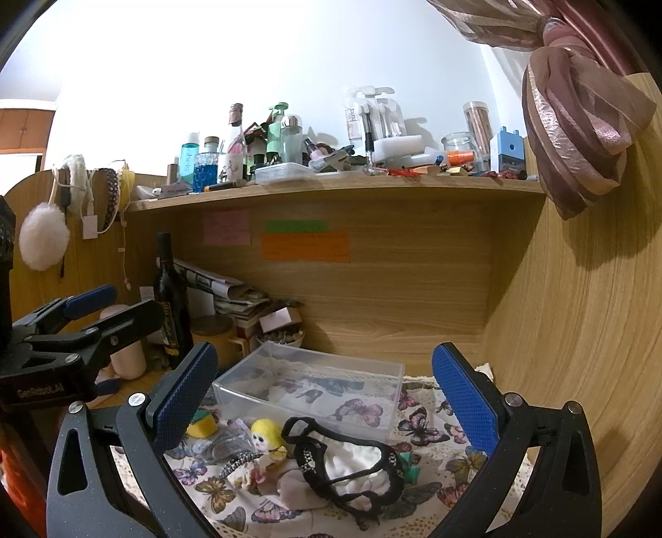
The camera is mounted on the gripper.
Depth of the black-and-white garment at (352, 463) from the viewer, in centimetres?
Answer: Approximately 22.0 centimetres.
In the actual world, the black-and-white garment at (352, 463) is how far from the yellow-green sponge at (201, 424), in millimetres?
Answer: Approximately 201 millimetres.
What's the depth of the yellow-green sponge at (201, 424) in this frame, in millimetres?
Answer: Approximately 271 millimetres.
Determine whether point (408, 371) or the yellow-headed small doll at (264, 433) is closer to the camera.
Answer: The yellow-headed small doll at (264, 433).
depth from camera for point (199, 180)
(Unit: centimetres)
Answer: Approximately 38.8 centimetres.
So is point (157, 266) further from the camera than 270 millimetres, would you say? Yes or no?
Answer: Yes.
